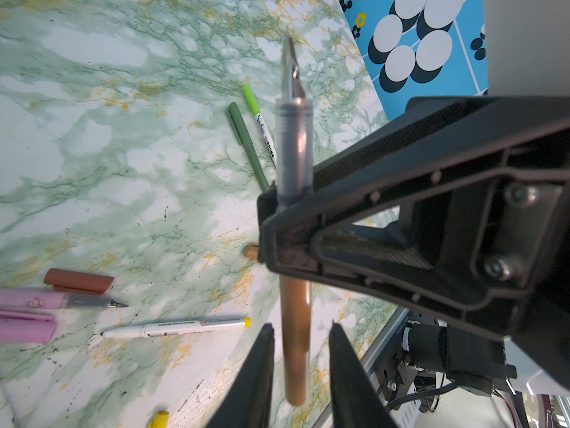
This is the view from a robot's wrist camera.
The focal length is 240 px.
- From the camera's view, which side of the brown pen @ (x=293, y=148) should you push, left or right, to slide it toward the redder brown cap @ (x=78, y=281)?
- Right
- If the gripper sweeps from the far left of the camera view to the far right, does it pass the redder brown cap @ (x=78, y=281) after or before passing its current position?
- Before
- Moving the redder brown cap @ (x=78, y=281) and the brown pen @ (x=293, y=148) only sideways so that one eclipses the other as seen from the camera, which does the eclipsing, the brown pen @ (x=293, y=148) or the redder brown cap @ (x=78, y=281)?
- The brown pen
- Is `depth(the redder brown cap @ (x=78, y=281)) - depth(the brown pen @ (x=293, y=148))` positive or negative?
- Positive
